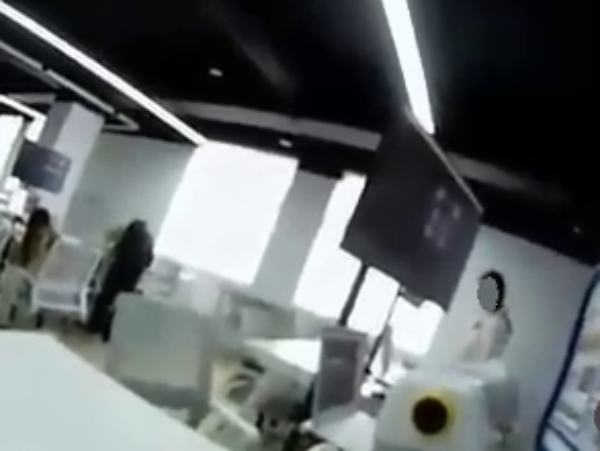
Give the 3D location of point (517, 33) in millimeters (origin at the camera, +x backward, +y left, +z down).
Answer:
(-2204, -1263, -1209)

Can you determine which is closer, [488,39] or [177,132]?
[488,39]

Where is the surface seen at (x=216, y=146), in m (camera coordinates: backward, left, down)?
(-5.950, 1.167, -1.120)

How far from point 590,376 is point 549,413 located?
82.9 cm

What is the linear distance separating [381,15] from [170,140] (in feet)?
13.769

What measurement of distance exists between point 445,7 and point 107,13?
2.919 m

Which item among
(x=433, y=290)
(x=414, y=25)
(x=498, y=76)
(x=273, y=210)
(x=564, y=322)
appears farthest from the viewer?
(x=273, y=210)

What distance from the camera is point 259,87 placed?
4.313 metres

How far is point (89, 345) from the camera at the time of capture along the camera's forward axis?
3.244 m

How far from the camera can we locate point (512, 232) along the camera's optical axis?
448.9 centimetres

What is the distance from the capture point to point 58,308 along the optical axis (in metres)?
2.716

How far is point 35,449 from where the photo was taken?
0.563 metres

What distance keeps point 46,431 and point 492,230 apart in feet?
15.670

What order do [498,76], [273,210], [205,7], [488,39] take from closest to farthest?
[488,39] → [498,76] → [205,7] → [273,210]

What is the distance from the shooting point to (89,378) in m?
0.978

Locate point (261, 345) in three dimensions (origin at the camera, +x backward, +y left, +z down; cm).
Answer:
(-245.1, 22.9, 69.2)

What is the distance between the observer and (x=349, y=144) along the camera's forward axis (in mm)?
4471

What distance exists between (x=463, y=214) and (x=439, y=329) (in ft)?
11.028

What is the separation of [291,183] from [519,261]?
2.901m

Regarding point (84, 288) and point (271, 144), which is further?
point (271, 144)

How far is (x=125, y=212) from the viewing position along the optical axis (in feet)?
19.563

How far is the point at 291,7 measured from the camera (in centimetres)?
288.2
